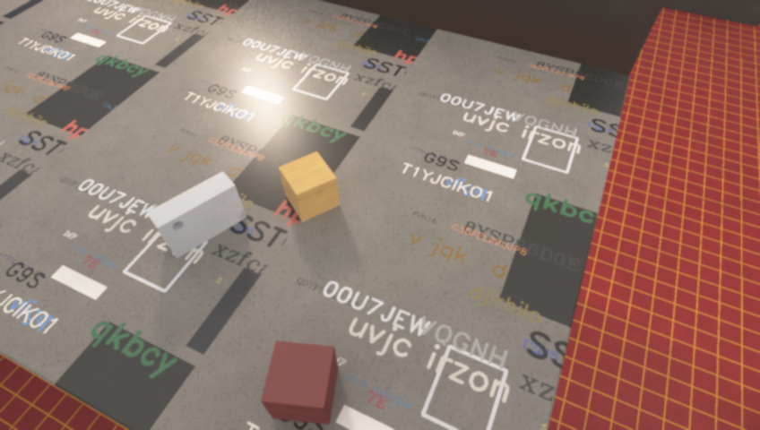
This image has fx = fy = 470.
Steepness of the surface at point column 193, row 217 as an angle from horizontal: 90 deg
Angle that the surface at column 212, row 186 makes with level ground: 0 deg
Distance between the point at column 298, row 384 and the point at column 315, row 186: 21 cm
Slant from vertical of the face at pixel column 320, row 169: 90 deg
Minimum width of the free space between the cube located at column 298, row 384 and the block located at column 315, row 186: 16 cm
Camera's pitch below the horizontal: 52 deg
